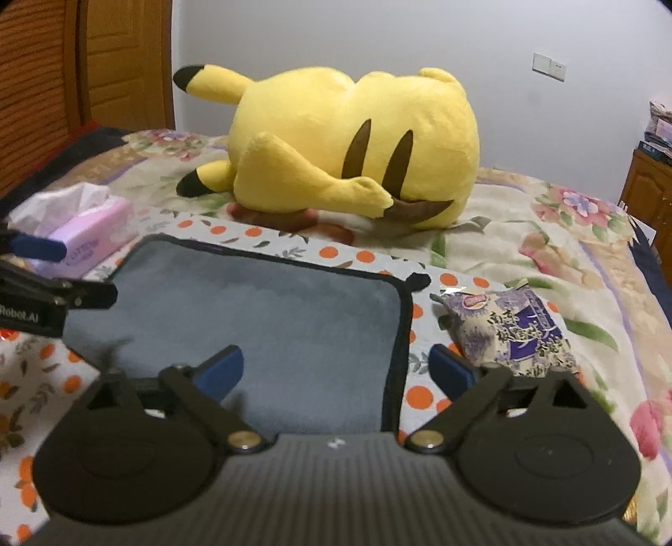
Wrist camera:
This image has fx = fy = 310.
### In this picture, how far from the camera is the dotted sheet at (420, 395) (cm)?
Roughly 21.2 cm.

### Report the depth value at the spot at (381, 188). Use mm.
Roughly 363 mm.

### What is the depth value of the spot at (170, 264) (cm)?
Roughly 29.2 cm.

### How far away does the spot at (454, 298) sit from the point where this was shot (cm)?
Roughly 26.3 cm.

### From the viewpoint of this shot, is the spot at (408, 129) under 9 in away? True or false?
False.

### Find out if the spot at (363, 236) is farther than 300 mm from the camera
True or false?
True.

